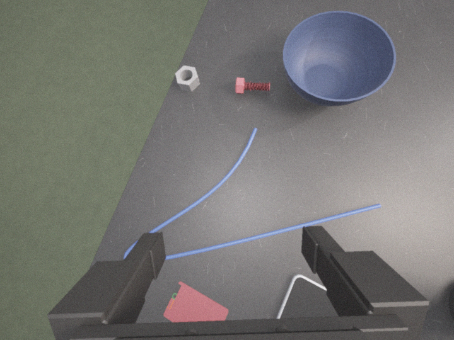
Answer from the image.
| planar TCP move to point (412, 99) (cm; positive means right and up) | [31, 12] |
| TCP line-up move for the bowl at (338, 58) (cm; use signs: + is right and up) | [20, 20] |
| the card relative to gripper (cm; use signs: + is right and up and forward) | [-6, -19, 11] |
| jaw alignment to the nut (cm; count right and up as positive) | [-8, 17] |
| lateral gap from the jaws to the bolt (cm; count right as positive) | 4 |
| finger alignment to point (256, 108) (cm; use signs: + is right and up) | [5, 11] |
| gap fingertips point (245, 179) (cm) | 19 |
